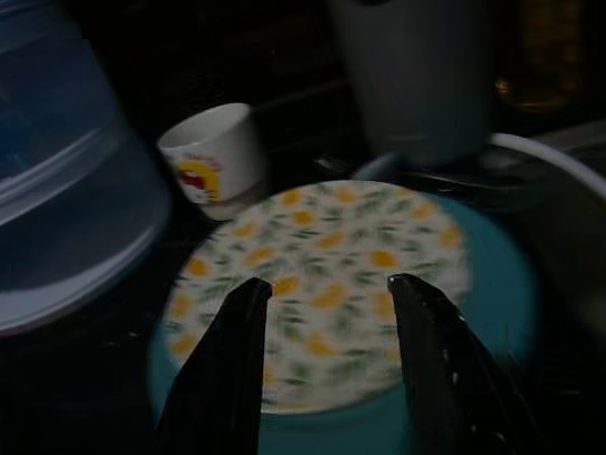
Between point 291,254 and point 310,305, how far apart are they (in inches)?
1.91

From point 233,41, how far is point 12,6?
0.194 metres

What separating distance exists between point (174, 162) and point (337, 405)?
0.241m

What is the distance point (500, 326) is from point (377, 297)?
6.6cm

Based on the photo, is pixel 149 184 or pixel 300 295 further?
pixel 149 184

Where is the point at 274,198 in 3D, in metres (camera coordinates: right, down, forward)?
(-0.022, -0.023, 0.344)

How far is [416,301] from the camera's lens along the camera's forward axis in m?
0.091

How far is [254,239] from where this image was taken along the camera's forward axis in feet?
1.051

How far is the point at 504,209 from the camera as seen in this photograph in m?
0.297

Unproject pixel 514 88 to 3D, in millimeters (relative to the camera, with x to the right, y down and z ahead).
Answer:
(178, -117, 378)

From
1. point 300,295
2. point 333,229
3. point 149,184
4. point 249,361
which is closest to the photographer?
point 249,361

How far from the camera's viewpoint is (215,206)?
383 mm

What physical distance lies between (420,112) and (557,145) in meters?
0.125

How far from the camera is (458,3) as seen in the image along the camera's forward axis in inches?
11.35

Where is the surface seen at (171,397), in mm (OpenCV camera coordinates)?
(-21, 27, 71)

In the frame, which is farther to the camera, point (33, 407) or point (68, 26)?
point (68, 26)

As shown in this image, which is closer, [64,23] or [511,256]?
[511,256]

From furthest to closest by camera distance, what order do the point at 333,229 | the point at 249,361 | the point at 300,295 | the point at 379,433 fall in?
the point at 333,229, the point at 300,295, the point at 379,433, the point at 249,361

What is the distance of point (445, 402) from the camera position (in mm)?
71

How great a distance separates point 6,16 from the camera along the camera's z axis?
1.007 ft

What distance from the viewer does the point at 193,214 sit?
0.424 metres

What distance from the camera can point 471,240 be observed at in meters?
0.251

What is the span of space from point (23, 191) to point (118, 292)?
0.340 feet
